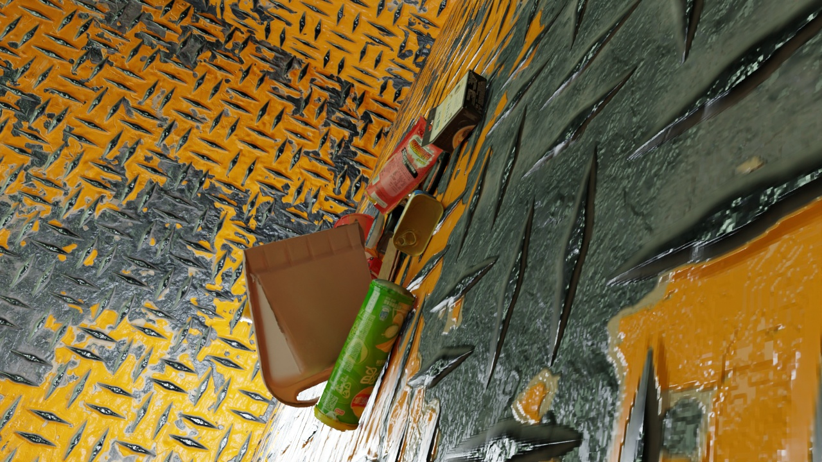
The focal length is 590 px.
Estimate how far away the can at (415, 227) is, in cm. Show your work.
Edges: (430, 194), (404, 253)
Physical size ≈ 10.8 cm
Size in pixels = √((430 − 404)² + (253 − 194)²) = 64 px
Distance from the camera = focal length × physical size ÷ size in pixels = 590 × 10.8 ÷ 64 = 99.6 cm
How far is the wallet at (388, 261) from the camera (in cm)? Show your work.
Edges: (393, 236), (381, 279)
Physical size ≈ 8.7 cm
Size in pixels = √((393 − 381)² + (279 − 236)²) = 45 px
Distance from the camera = focal length × physical size ÷ size in pixels = 590 × 8.7 ÷ 45 = 114.1 cm
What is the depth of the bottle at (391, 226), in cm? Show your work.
Edges: (406, 197), (381, 254)
Physical size ≈ 14.1 cm
Size in pixels = √((406 − 381)² + (254 − 197)²) = 62 px
Distance from the camera = focal length × physical size ÷ size in pixels = 590 × 14.1 ÷ 62 = 134.2 cm
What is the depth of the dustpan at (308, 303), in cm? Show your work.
Edges: (307, 234), (307, 407)
Physical size ≈ 28.0 cm
Size in pixels = 407 − 234 = 173 px
Distance from the camera = focal length × physical size ÷ size in pixels = 590 × 28.0 ÷ 173 = 95.5 cm
